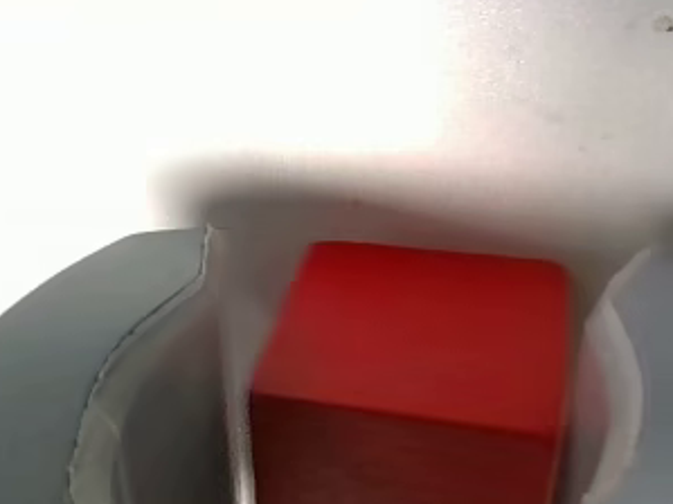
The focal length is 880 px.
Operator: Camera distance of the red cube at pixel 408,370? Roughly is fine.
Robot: about 12 centimeters
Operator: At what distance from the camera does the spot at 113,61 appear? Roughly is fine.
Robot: about 14 centimeters
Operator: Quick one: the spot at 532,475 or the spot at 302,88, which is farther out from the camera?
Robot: the spot at 302,88
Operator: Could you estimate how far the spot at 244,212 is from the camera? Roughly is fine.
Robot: about 15 centimeters
